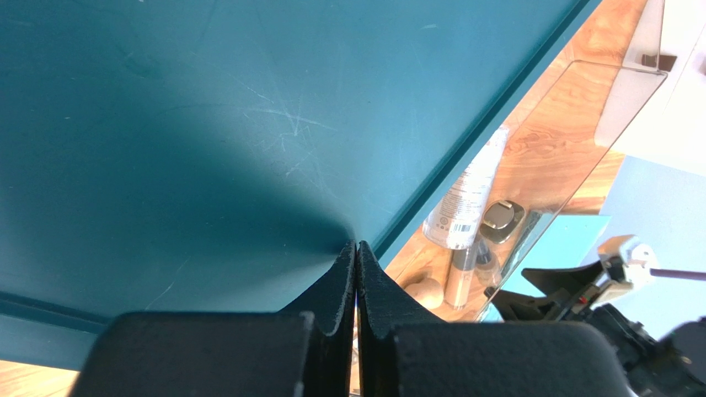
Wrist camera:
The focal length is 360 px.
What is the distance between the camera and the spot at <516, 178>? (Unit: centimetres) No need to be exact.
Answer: 51 cm
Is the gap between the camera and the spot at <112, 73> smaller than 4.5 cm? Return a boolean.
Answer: false
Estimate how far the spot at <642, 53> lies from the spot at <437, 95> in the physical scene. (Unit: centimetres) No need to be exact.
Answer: 57 cm
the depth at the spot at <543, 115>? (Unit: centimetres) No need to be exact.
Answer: 48 cm
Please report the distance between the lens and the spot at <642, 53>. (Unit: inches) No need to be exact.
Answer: 21 in
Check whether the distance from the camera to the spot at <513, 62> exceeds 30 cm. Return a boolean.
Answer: false
